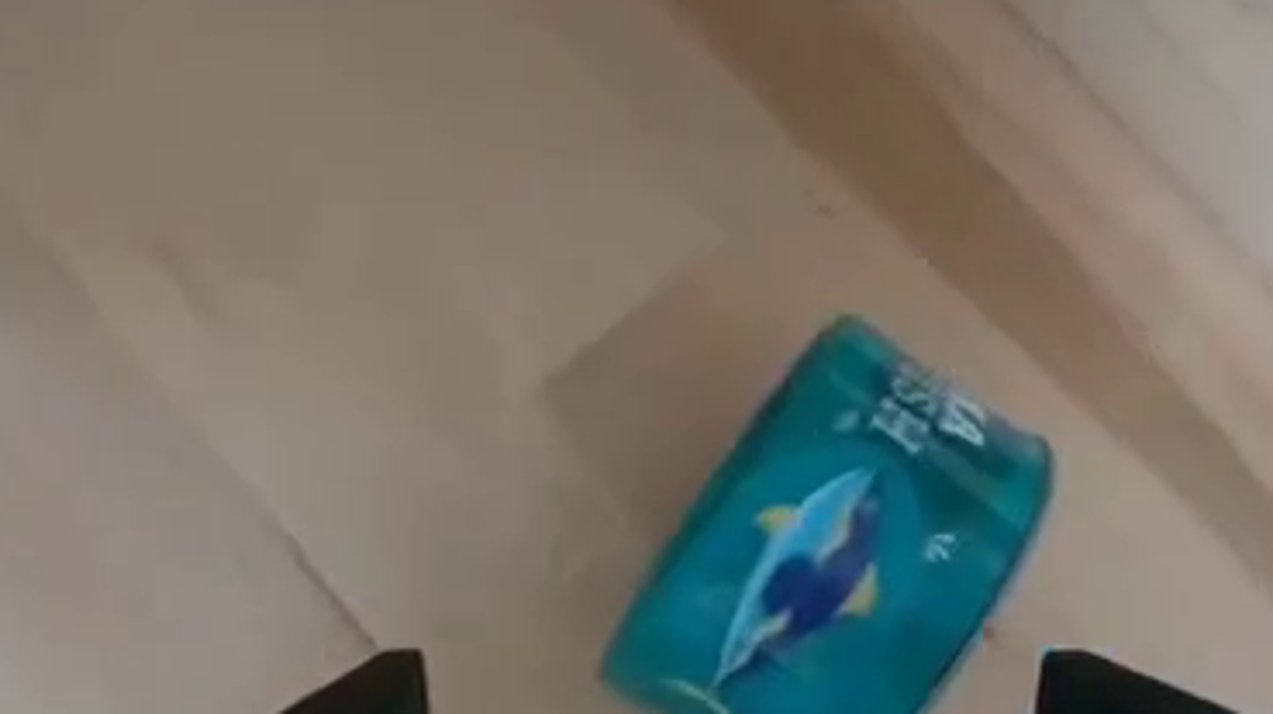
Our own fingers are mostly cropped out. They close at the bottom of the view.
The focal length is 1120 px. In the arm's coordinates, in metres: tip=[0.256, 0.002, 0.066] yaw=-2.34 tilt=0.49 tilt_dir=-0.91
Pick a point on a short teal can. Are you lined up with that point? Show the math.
Short teal can: at (833, 567)
Spot straight below the gripper: (718, 679)
Gap right in the image ≈ 0.013 m
Gap up in the image ≈ 0.014 m
Image right, in the arm's axes = (cos(yaw), sin(yaw)) = (cos(-2.34), sin(-2.34)) = (-0.696, -0.718)
Image up, in the arm's axes = (-sin(yaw), cos(yaw)) = (0.718, -0.696)
Move = gap right · image right + gap up · image up = 0.013 · (-0.696, -0.718) + 0.014 · (0.718, -0.696) = (0.001, -0.019) m
Target = tip + move = (0.256, 0.002) + (0.001, -0.019) = (0.257, -0.017) m
Distance to move = √(0.001² + (-0.019)²) = 0.019 m
Lined up (within 0.02 m)? 0.019 < 0.02, so yes
